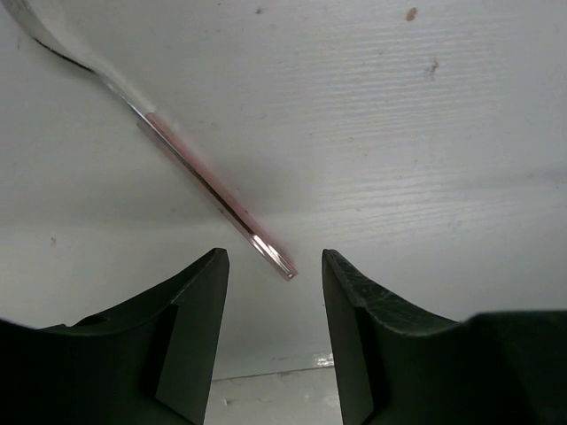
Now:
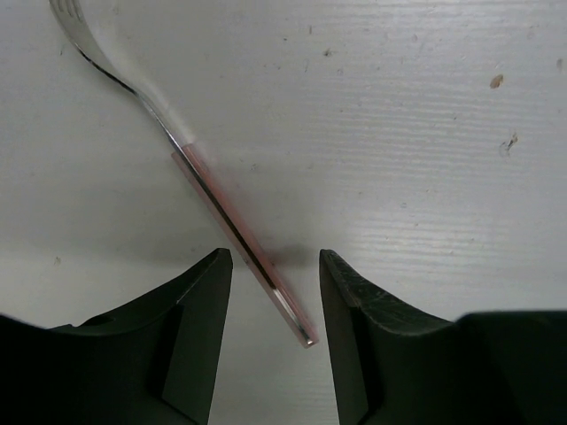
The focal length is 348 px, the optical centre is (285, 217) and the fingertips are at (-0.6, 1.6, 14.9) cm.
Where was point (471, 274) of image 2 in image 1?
[420, 192]
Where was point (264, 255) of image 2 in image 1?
[237, 204]
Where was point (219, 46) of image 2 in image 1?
[161, 19]
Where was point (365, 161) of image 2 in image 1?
[310, 104]
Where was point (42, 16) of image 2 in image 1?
out of view
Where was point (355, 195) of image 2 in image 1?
[307, 136]
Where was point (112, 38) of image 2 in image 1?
[62, 24]
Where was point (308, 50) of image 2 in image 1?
[241, 10]
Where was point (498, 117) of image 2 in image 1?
[418, 46]
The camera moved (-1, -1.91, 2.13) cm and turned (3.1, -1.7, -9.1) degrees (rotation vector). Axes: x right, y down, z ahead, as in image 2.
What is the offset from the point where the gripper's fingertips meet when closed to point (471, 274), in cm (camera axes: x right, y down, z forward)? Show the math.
Same point in image 1: (420, 192)
Lens distortion: small
Without the rotation = (420, 192) rotated by (-3.1, 1.7, 9.1) degrees = (433, 233)
Shift in y = 233 − 274 = -41 px
Pixels from centre = 233 − 217 = 16 px
Depth = (focal length × move down − pixels from centre × move ahead) / shift = (348 × (-1.91) − 16 × 2.13) / (-41) = (-664.68 − 34.08) / (-41) = -698.76 / (-41) = 17.0 cm
Right of the camera = (x − centre x) × depth / focal length = (471 − 285) × 17.0 / 348 = 9.1 cm
Down from the camera = (y − centre y) × depth / focal length = (274 − 217) × 17.0 / 348 = 2.8 cm
Offset = (right, down, depth) − fingertips = (9.1, 2.8, 17.0) − (-0.6, 1.6, 14.9) = (9.7, 1.2, 2.1) cm
Would closing now pinch that exact spot? no
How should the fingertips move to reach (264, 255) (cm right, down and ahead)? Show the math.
Same point in image 1: (237, 204)
Lens distortion: small
Without the rotation = (237, 204) rotated by (-3.1, 1.7, 9.1) degrees = (249, 216)
Shift in y = 216 − 255 = -39 px
Pixels from centre = 216 − 217 = -1 px
Depth = (focal length × move down − pixels from centre × move ahead) / shift = (348 × (-1.91) − (-1) × 2.13) / (-39) = (-664.68 − (-2.13)) / (-39) = -662.55 / (-39) = 17.0 cm
Right of the camera = (x − centre x) × depth / focal length = (264 − 285) × 17.0 / 348 = -1.0 cm
Down from the camera = (y − centre y) × depth / focal length = (255 − 217) × 17.0 / 348 = 1.9 cm
Offset = (right, down, depth) − fingertips = (-1.0, 1.9, 17.0) − (-0.6, 1.6, 14.9) = (-0.4, 0.3, 2.1) cm
Would closing now pinch that exact spot? maybe
